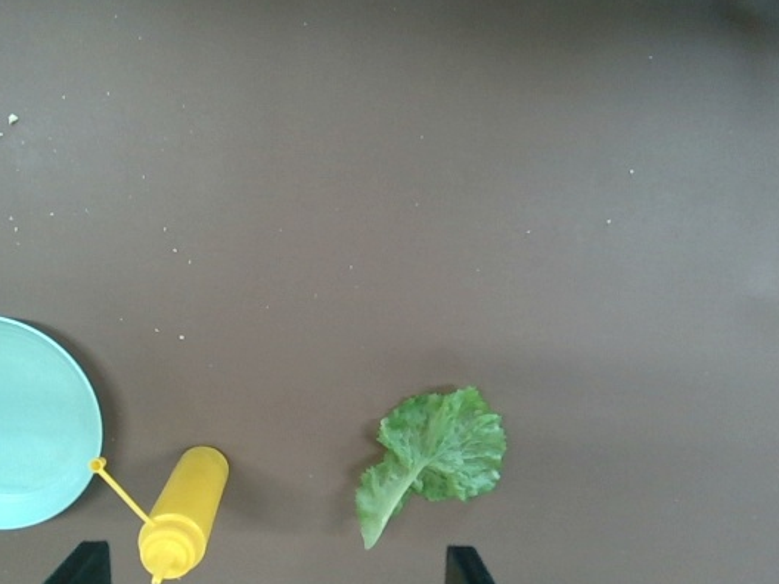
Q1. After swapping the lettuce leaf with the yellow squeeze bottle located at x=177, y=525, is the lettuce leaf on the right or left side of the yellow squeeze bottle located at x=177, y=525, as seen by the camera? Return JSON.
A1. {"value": "left"}

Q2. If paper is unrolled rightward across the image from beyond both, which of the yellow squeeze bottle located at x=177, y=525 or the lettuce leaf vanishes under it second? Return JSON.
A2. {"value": "the lettuce leaf"}

